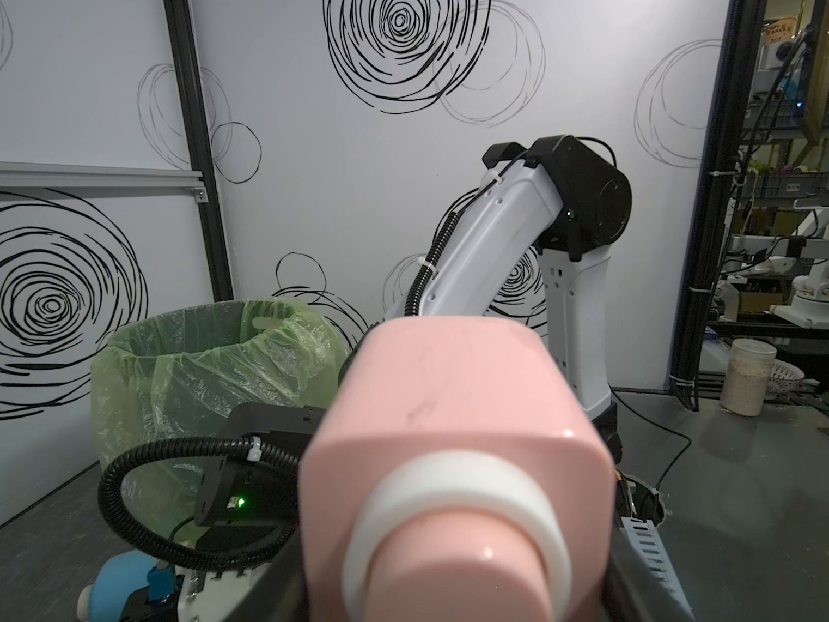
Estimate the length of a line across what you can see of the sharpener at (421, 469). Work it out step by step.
Physical span: about 5.6 cm
Edge pixels: (300, 469), (613, 469)
Apparent span = 613 - 300 = 313 px
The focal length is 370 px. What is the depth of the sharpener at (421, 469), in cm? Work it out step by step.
Depth = focal length * physical span / apparent span = 370 * 5.6 / 313 = 6.6 cm
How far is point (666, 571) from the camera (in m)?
0.069
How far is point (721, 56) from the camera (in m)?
0.615
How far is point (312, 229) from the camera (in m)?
0.806
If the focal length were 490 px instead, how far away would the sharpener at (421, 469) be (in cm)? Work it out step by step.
Depth = focal length * physical span / apparent span = 490 * 5.6 / 313 = 8.8 cm
